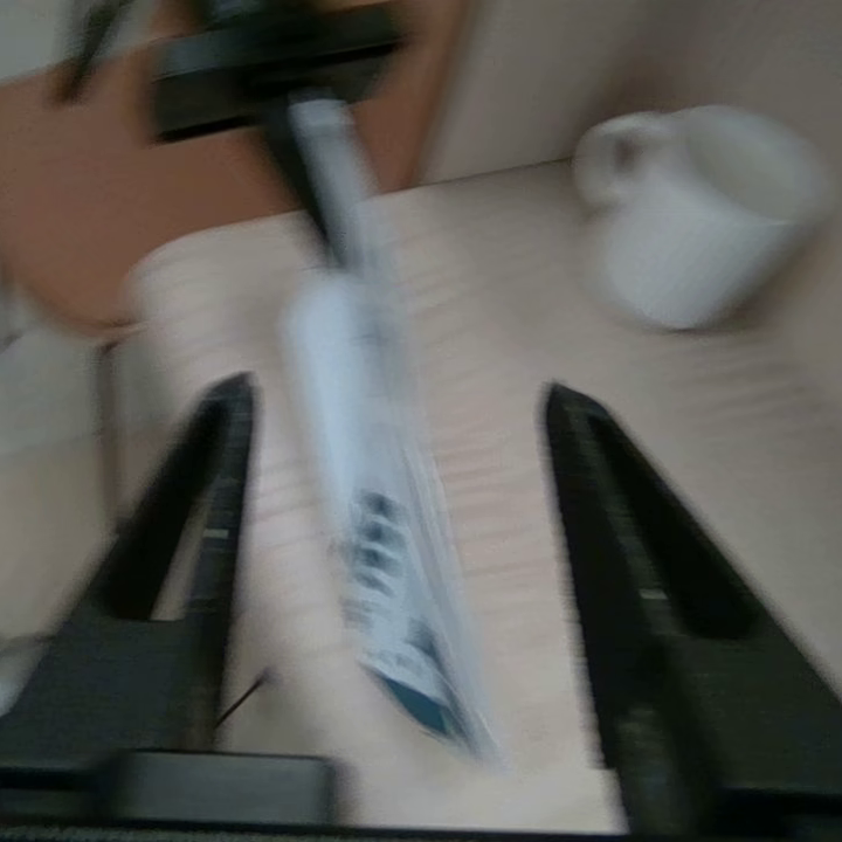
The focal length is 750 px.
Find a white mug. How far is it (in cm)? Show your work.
Position in the image: (680, 264)
Edge pixels: (604, 237), (827, 175)
Span in pixels = √((827 - 604)² + (237 - 175)²) = 231 px
Real span ≈ 12.3 cm
Depth = focal length · real span / span in pixels = 750 · 12.3 / 231 = 39.9 cm
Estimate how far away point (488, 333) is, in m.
0.440
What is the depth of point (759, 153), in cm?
41.7
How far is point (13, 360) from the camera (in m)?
1.250
